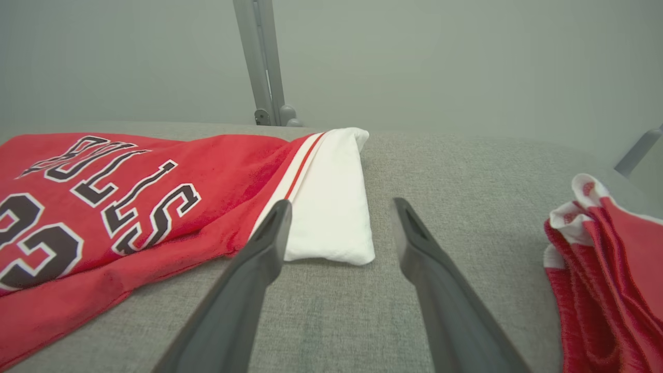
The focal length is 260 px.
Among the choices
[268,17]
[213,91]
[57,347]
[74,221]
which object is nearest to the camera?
[57,347]

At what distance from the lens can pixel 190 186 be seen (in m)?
0.197

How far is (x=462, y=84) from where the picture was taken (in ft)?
1.882

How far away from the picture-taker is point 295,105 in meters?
0.646

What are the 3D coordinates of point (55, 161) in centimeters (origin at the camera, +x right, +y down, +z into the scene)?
(-22.3, -1.9, 19.8)

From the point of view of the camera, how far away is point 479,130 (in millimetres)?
649

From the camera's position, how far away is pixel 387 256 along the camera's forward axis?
0.182 m

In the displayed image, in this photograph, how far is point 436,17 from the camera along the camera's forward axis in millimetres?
490

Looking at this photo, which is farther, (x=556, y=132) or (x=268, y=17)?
(x=556, y=132)

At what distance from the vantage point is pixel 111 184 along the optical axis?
7.43 inches

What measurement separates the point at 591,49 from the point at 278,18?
2.141 feet

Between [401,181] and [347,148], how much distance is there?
65 mm

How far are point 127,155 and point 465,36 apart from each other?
1.972 feet

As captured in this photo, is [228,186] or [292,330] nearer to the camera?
[292,330]

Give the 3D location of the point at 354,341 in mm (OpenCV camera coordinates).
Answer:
(14, 88, 142)

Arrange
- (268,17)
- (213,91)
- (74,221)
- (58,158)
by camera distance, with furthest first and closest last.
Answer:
(213,91) > (268,17) > (58,158) > (74,221)

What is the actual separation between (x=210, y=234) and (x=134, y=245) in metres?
0.048

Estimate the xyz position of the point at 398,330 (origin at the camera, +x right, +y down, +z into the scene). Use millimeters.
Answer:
(40, 84, 147)

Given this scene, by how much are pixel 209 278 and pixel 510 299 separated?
0.644ft

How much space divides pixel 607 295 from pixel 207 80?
2.326 ft

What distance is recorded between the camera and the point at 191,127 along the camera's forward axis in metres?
0.355

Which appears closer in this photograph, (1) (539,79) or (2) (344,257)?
(2) (344,257)

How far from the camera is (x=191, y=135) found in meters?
0.325
